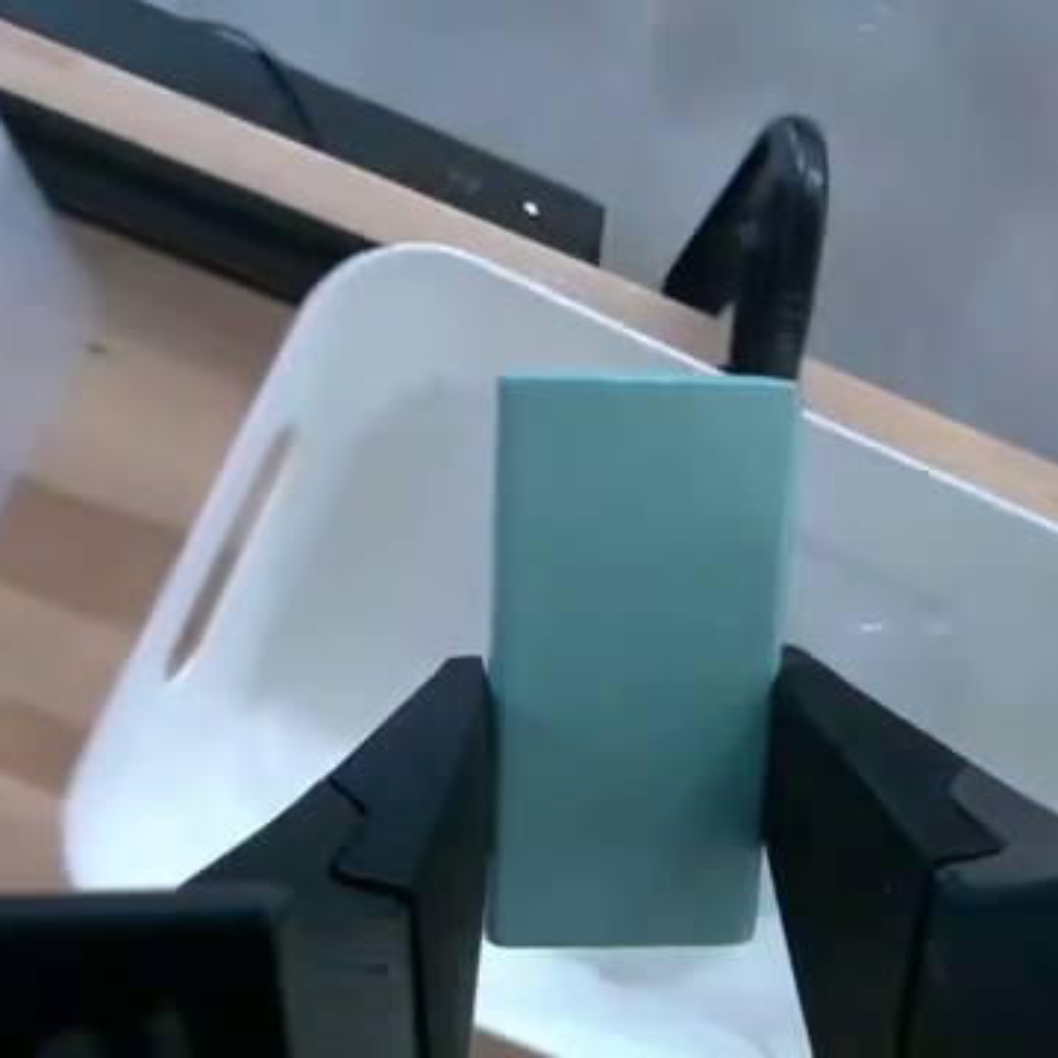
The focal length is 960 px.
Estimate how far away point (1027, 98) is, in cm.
124.3
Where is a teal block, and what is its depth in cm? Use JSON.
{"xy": [645, 459], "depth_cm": 9.3}
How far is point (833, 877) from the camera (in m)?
0.073
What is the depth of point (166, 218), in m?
0.252
